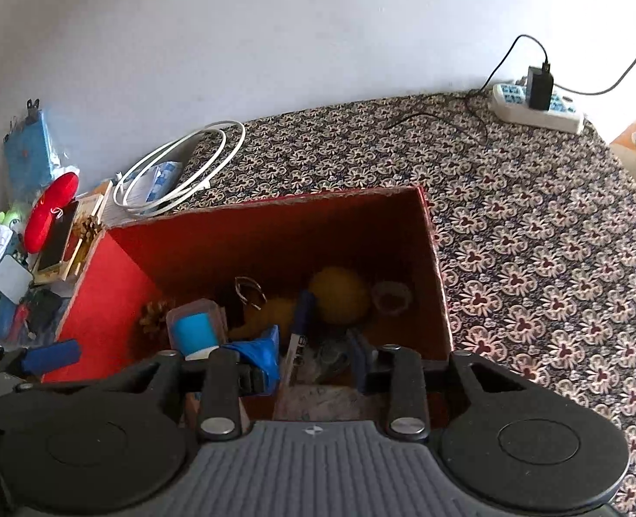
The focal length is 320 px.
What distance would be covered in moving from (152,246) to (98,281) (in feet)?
0.21

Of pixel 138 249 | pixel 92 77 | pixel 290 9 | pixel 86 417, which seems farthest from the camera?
pixel 92 77

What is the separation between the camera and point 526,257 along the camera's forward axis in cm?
29.0

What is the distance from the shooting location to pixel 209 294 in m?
0.34

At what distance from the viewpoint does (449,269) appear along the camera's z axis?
12.05 inches

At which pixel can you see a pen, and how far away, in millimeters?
[298, 330], 247 millimeters

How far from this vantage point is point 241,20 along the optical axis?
1.397 ft

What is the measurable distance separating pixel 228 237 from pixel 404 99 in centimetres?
43.5

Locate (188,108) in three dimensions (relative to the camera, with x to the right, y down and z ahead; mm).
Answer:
(-259, -300, 562)

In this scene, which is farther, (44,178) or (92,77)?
(44,178)

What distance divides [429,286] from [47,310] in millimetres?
586

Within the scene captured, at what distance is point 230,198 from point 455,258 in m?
0.31

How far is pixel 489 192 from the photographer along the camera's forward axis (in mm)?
352

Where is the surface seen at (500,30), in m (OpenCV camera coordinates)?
(0.324, -0.402, 0.396)

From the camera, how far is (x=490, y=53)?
43.6cm

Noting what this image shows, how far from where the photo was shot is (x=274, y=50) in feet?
1.56

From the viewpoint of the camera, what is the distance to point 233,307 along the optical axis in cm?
30.6

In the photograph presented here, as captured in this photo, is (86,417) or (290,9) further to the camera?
(290,9)

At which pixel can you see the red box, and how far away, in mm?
[211,247], 275 mm
